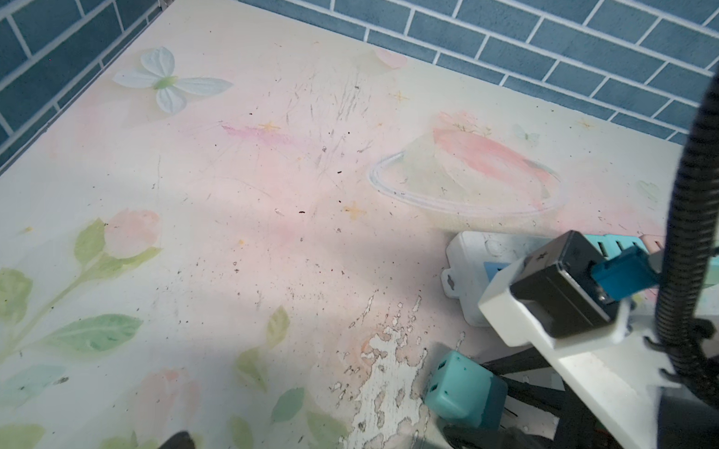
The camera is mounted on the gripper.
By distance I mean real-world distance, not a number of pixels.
Query: How far are pixel [550, 185] and pixel [67, 448] from each other? Tell me briefly.
Result: Estimated: 0.536 meters.
Query: how far away is pixel [301, 304] from the camera in this shot
Tell me briefly.
Result: 0.249 meters or so.
Query: Taking depth into account, what's the distance between pixel [237, 85] and pixel [636, 230]? Tell me briefly.
Result: Around 0.541 meters, point to point.
Query: Could you tell me how far apart pixel [301, 304] and pixel [633, 439] really are? Tell me briefly.
Result: 0.206 meters or so.
Query: Okay, how far behind pixel [593, 423] does pixel [237, 85] sit? Tell me briefly.
Result: Something like 0.250 meters.
Query: Give the depth of pixel [636, 230] relative to the camera. Tell me briefly.
Result: It's about 0.427 meters away.
Query: How far is pixel [550, 185] from me, looking through this camera? Tell me briefly.
Result: It's about 0.438 meters away.
